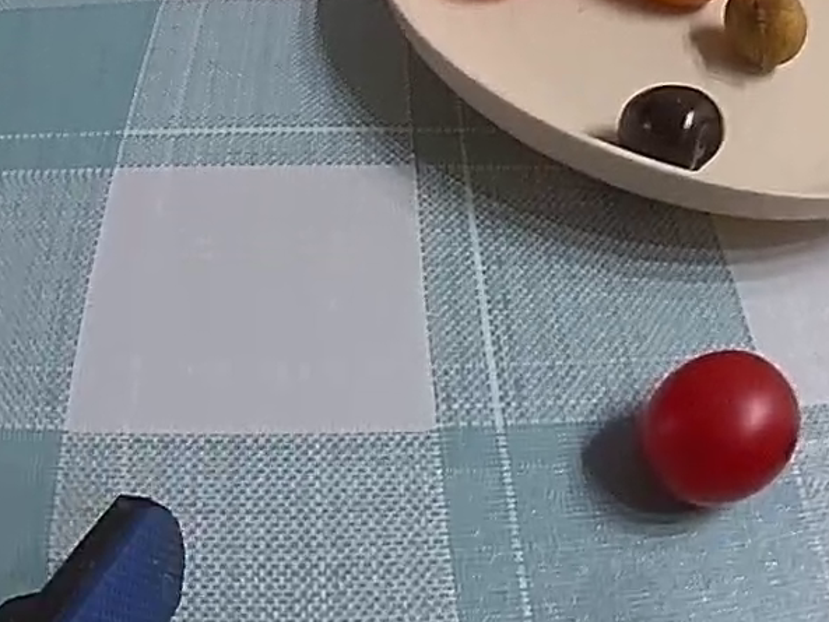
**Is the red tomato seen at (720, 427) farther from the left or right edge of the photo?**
left

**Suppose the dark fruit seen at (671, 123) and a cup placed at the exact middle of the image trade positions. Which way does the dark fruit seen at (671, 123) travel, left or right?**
left

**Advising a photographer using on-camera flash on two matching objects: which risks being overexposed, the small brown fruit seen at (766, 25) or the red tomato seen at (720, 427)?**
the red tomato

